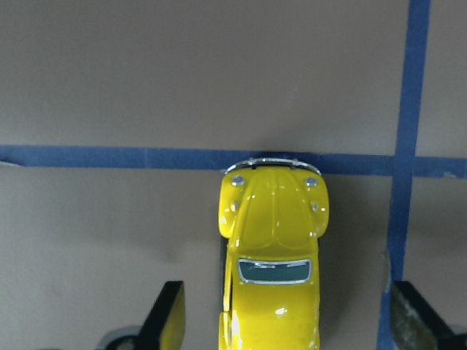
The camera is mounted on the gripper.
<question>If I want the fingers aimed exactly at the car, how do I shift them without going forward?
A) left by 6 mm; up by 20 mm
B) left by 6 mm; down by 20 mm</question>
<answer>A</answer>
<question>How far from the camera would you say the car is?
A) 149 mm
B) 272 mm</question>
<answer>A</answer>
